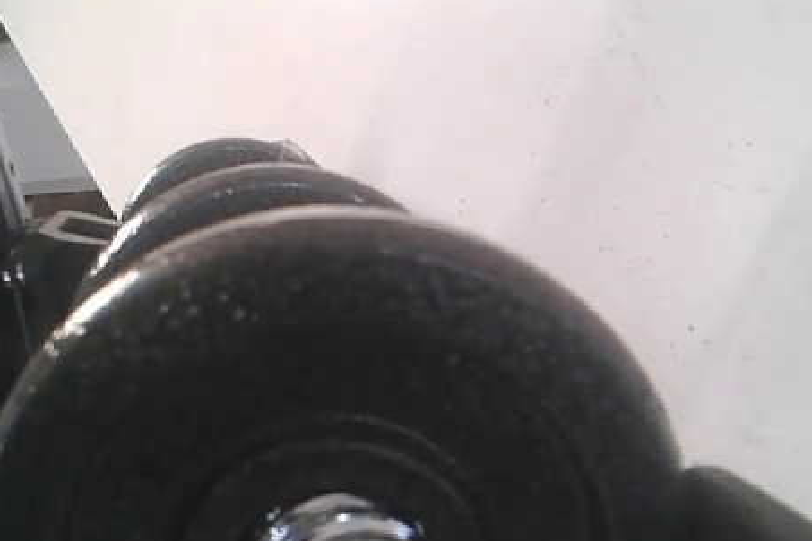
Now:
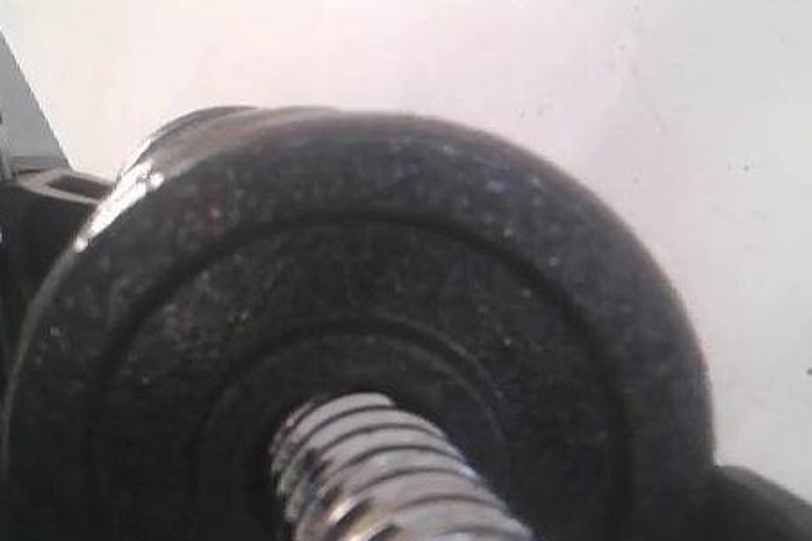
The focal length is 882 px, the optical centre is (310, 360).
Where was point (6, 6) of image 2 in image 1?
[26, 35]
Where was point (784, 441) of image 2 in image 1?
[803, 409]
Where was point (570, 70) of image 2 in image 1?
[573, 61]
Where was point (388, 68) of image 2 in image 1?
[397, 71]
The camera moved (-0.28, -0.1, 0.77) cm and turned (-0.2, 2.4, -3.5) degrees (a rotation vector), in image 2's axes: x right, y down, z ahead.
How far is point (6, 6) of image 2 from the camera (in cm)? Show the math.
Match in image 1: (26, 35)
Lens distortion: small
Corrected for the turn = (26, 35) rotated by (0.2, -2.4, 3.5) degrees = (5, 9)
Shift in y = 9 - 6 = 3 px, too small to triangulate
Estimated depth ≈ 81.1 cm
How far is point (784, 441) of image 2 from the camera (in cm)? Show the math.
Match in image 1: (803, 409)
Lens distortion: small
Corrected for the turn = (803, 409) rotated by (0.2, -2.4, 3.5) degrees = (752, 433)
Shift in x = 752 - 784 = -32 px
Pixels from centre = 752 - 310 = 442 px
Depth = (focal length * move right - pixels from centre * move ahead) / shift = (882 * (-0.28) - 442 * 0.77) / (-32) = (-246.96 - 340.34) / (-32) = -587.3 / (-32) = 18.4 cm
